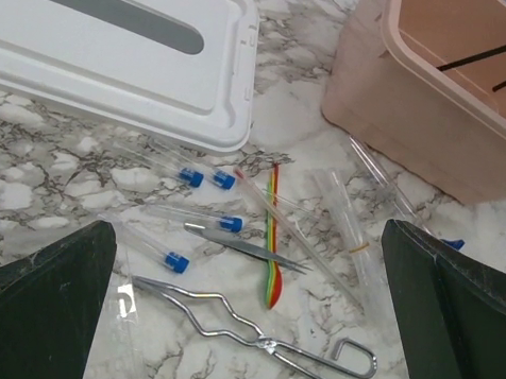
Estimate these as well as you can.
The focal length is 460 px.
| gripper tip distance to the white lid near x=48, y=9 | 13.5 inches. |
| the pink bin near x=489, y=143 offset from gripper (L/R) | Right 9.0 inches. |
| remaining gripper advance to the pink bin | 9.4 inches. |
